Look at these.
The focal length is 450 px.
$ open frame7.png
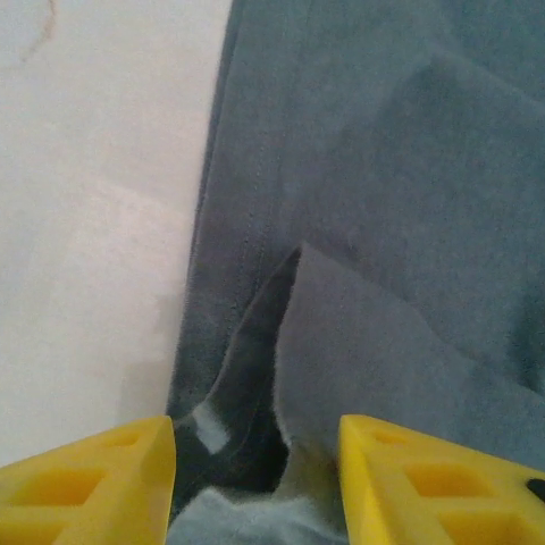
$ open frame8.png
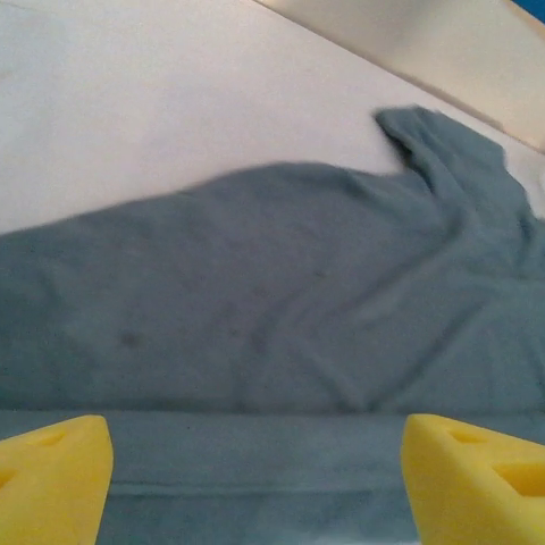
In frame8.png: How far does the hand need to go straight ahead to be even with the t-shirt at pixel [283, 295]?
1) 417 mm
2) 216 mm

2

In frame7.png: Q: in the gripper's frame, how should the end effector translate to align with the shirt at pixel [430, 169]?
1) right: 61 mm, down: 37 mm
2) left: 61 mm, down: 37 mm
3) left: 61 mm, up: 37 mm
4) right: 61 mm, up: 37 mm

4

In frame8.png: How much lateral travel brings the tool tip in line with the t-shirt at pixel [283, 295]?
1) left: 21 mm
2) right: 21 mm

2

